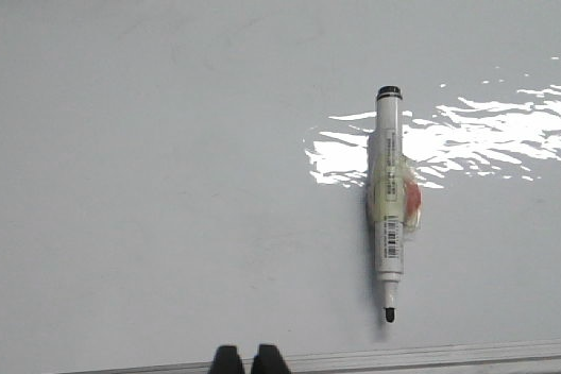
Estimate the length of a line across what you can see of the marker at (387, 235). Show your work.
Actual size ≈ 13.6 cm
Edge pixels: (387, 86), (387, 321)
Size in pixels = 321 - 86 = 235 px
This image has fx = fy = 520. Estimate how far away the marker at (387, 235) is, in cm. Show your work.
Distance from the camera = focal length × actual size / size in pixels = 520 × 13.6 / 235 = 30.1 cm
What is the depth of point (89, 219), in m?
0.329
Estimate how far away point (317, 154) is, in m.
0.333
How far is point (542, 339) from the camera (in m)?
0.285
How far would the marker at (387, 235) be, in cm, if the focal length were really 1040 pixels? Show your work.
Distance from the camera = focal length × actual size / size in pixels = 1040 × 13.6 / 235 = 60.2 cm
